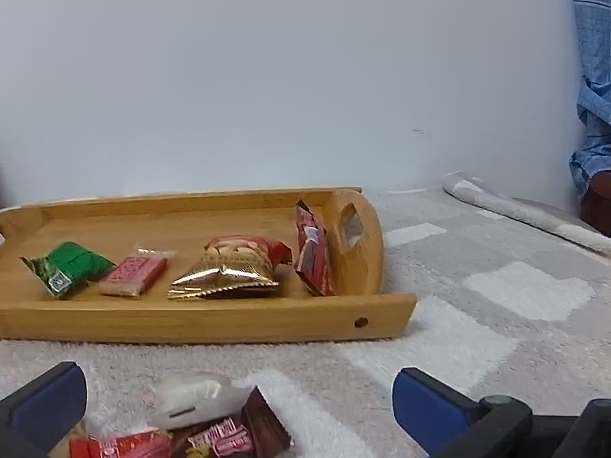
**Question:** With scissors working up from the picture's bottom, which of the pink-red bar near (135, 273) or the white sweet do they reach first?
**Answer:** The white sweet.

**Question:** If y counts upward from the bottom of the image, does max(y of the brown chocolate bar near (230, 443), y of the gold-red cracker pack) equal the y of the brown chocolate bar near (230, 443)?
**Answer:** No.

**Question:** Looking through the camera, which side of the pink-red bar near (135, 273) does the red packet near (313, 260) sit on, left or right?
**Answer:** Right.

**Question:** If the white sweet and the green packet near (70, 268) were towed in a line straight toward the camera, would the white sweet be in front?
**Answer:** Yes.

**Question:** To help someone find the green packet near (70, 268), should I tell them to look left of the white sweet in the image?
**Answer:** Yes.

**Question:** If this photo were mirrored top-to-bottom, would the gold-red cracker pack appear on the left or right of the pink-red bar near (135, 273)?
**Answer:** Right.

